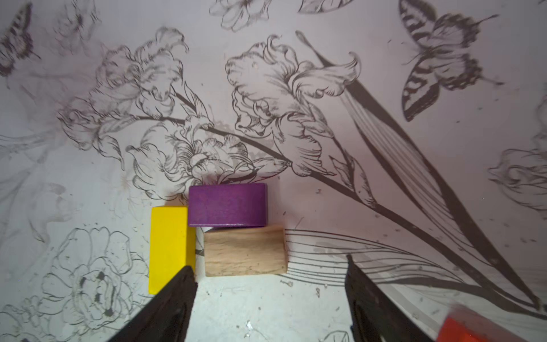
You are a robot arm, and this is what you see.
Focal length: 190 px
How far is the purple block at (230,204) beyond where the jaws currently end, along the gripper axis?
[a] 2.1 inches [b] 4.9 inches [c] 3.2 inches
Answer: a
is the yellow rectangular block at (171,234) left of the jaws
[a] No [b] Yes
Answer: b
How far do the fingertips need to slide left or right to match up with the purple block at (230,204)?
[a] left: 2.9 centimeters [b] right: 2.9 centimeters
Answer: a
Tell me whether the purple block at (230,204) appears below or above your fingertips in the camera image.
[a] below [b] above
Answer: b
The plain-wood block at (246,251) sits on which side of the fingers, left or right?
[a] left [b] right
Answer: a
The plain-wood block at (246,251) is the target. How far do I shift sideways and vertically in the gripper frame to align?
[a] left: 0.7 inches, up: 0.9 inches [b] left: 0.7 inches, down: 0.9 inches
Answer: b
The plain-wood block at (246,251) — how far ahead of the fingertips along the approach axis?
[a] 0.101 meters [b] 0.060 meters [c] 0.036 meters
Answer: c
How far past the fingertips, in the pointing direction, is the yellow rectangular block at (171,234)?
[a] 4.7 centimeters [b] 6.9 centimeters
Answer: a
